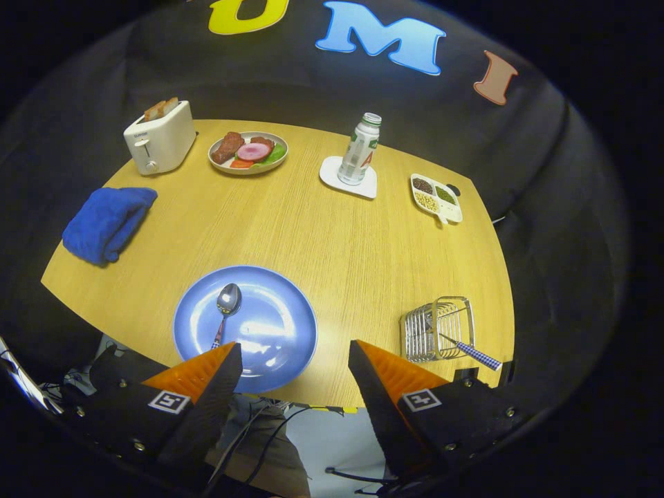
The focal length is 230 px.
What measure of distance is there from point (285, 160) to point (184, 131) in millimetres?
298

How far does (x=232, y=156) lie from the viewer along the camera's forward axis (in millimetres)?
485

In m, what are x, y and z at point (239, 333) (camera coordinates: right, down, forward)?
(-0.130, 0.141, 0.286)

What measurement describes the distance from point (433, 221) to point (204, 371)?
0.56m

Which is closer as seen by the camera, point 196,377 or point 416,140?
point 196,377

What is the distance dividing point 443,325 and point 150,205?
25.87 inches

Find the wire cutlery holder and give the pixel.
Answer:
(437, 330)

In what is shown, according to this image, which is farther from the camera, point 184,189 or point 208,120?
point 208,120

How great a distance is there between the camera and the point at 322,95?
53.1 cm

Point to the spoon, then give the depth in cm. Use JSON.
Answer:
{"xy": [225, 310], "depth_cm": 28.8}

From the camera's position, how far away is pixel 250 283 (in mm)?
327

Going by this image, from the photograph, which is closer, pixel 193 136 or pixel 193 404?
pixel 193 404

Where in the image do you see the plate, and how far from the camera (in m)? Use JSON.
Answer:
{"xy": [286, 346], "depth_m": 0.291}

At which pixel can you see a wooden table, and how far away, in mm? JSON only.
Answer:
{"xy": [293, 228], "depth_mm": 420}

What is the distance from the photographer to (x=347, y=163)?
47.5 cm

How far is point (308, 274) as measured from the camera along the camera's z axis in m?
0.37

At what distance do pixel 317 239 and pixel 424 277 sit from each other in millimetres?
224

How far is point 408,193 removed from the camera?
0.56 metres

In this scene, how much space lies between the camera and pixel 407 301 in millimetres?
382

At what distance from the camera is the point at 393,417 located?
0.215 ft

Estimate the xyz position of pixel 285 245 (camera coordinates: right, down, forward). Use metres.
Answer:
(-0.082, -0.008, 0.395)

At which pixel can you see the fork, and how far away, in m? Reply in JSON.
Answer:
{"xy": [466, 348], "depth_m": 0.255}
